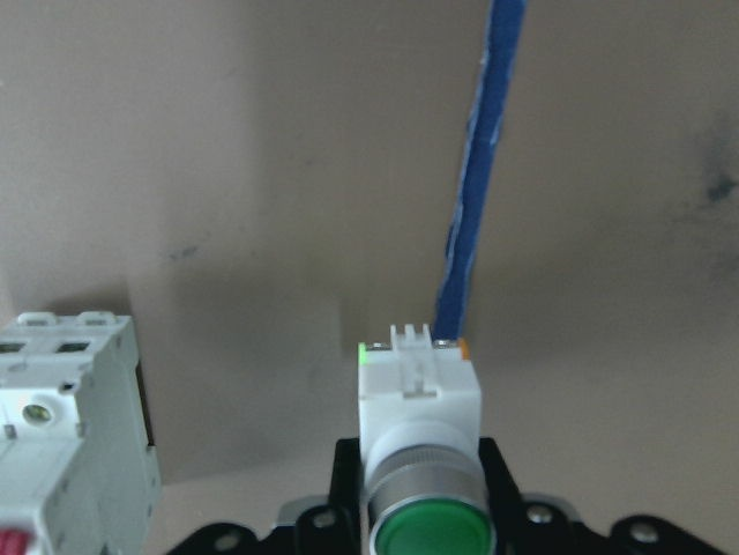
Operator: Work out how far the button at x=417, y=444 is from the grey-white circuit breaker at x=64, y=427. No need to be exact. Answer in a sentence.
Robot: The actual distance between the button at x=417, y=444 and the grey-white circuit breaker at x=64, y=427 is close to 9 cm.
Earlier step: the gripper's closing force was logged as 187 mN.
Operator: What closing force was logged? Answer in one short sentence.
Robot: The logged closing force was 187 mN.
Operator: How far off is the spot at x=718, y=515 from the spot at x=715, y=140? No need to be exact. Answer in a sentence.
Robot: The direct distance between the spot at x=715, y=140 and the spot at x=718, y=515 works out to 17 cm.
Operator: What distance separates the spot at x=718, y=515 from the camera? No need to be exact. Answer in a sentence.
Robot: Measured from the camera, the spot at x=718, y=515 is 23 cm away.
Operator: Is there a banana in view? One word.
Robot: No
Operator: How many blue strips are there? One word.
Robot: One
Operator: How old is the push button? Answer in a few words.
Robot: Can't tell from the photo.
